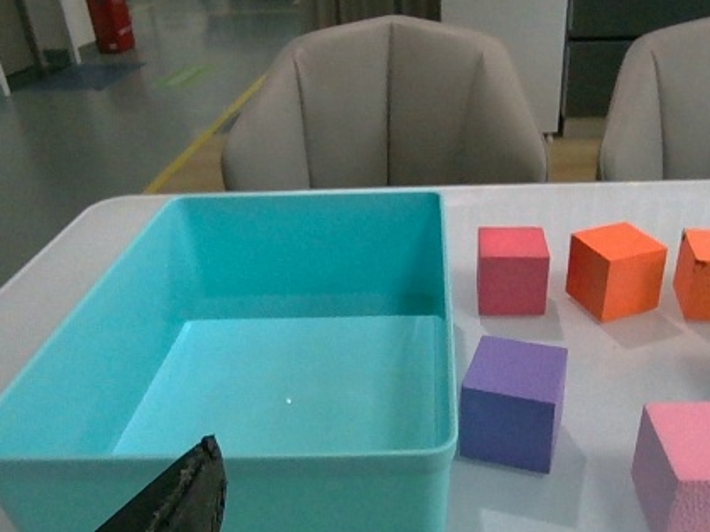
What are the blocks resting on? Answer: They are resting on a white table.
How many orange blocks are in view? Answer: There are two orange blocks in view, one of them cut off at the edge.
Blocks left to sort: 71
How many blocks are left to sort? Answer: There are 71 blocks left to sort.
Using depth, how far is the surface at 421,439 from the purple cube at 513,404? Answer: The actual distance between the surface at 421,439 and the purple cube at 513,404 is close to 3 inches.
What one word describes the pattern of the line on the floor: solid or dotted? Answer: Solid
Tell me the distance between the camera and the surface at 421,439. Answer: The range from the camera to the surface at 421,439 is 18 inches.
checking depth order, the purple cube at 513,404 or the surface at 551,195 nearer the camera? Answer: In the comparison between the purple cube at 513,404 and the surface at 551,195, the closer to the camera is the purple cube at 513,404.
